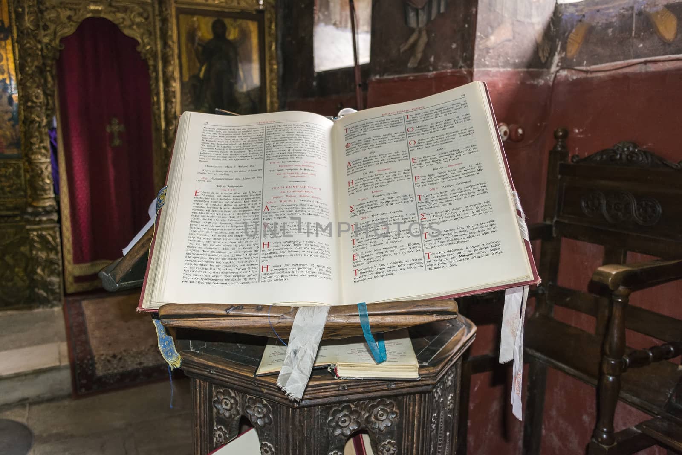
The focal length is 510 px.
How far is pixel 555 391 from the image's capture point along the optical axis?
2109 mm

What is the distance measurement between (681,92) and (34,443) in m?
2.71

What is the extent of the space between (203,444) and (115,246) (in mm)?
3170

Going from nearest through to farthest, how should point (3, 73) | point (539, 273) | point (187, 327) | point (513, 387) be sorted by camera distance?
1. point (187, 327)
2. point (513, 387)
3. point (539, 273)
4. point (3, 73)

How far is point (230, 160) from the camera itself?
2.86 ft

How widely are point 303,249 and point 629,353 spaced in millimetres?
1181

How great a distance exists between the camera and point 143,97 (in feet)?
11.9

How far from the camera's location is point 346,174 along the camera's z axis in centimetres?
87

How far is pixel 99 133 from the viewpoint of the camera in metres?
3.55

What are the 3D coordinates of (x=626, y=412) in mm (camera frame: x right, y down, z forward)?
(1038, 672, 1857)

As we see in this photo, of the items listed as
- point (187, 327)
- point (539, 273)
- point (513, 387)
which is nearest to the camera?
point (187, 327)

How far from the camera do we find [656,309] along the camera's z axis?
67.9 inches

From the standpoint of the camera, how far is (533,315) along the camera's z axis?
2.09 metres

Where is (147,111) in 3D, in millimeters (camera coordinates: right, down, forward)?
(-1380, -828, 3652)

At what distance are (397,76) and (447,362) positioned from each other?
1458mm

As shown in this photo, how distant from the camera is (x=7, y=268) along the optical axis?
3.38 meters

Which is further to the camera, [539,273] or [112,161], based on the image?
[112,161]

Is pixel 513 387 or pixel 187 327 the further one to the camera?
pixel 513 387

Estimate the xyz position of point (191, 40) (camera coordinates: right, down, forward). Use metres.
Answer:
(-1.05, -1.31, 3.59)

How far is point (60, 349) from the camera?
2.71m

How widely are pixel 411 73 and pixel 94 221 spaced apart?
2.69 metres

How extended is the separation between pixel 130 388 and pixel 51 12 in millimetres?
2412

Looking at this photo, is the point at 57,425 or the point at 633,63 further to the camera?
the point at 57,425
